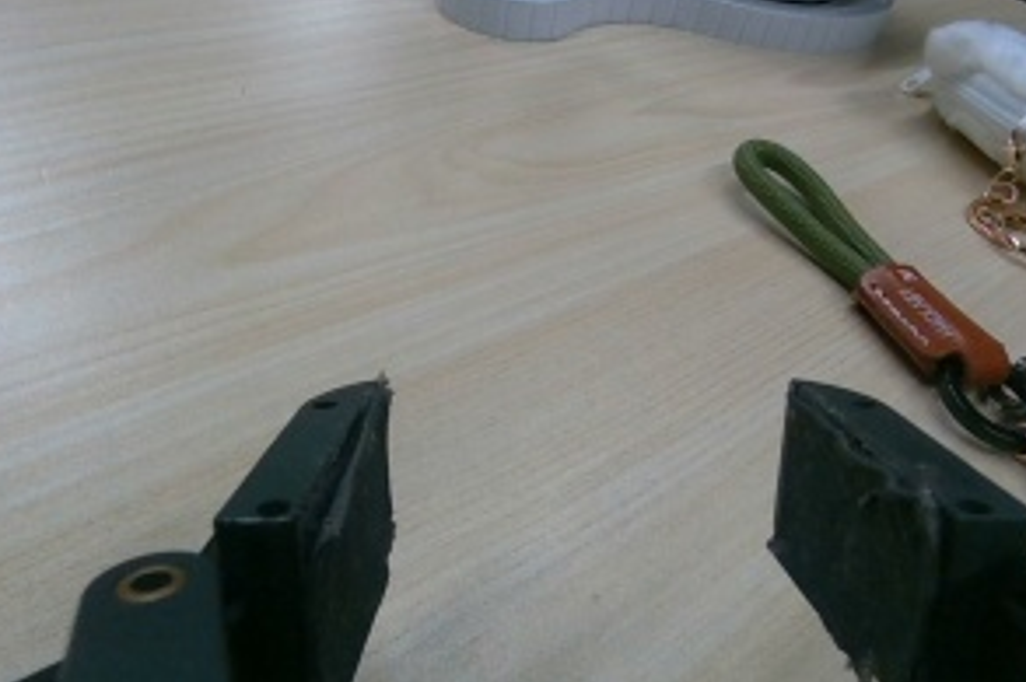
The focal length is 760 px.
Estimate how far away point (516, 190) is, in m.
0.22
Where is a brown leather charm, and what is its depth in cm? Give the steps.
Position in the image: (936, 334)
Opposite edges: (865, 275), (994, 387)
Apparent span = √((994 − 865)² + (387 − 275)²) = 171 px
Physical span ≈ 4.2 cm
Distance from the camera = focal length × physical span ÷ apparent span = 760 × 4.2 ÷ 171 = 18.7 cm
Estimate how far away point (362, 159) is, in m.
0.22
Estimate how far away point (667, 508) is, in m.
0.15
